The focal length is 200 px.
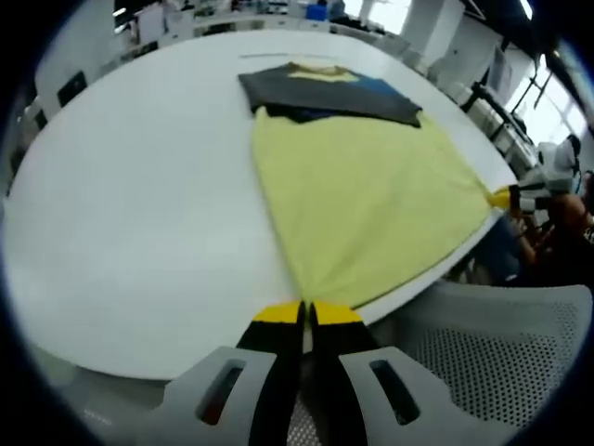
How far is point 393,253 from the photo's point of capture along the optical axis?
154 mm

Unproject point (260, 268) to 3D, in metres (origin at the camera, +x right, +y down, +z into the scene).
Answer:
(-0.032, 0.036, 0.136)

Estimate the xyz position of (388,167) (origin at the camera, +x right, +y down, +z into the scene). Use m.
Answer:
(0.094, -0.057, 0.203)

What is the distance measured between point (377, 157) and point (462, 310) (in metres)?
0.19

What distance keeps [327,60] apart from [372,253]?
0.50 metres

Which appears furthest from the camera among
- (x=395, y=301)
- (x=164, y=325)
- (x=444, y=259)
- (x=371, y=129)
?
(x=371, y=129)

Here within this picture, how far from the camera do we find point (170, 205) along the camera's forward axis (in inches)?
5.77

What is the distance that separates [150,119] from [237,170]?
202 mm

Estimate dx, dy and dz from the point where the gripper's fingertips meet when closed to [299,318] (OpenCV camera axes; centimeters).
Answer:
(0.0, 0.0, -3.3)

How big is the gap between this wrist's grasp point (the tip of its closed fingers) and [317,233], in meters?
0.05

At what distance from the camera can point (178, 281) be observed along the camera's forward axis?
0.12 meters

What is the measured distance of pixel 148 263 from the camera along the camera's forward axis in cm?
12.0

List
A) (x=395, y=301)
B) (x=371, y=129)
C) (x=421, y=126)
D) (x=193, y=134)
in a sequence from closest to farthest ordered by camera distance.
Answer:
(x=395, y=301)
(x=193, y=134)
(x=371, y=129)
(x=421, y=126)

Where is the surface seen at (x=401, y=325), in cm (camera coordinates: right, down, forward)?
(8.1, 9.0, 13.4)

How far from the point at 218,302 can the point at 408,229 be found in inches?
6.81

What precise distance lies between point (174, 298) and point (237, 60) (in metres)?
0.49

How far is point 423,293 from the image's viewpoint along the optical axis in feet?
0.48

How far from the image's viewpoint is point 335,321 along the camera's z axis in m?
0.09

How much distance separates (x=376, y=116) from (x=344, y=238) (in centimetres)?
21.5

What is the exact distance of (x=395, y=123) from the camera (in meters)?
0.27

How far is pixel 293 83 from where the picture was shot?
0.27 m

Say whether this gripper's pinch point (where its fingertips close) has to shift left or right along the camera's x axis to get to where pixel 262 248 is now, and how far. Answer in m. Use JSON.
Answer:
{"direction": "left", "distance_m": 0.029}

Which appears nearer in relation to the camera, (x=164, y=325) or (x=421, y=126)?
(x=164, y=325)

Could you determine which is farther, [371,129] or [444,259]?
[371,129]

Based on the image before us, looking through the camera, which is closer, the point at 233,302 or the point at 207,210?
the point at 233,302

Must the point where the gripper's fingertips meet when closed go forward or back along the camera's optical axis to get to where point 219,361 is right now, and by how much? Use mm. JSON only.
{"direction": "back", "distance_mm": 71}

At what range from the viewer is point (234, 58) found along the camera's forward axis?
1.134ft
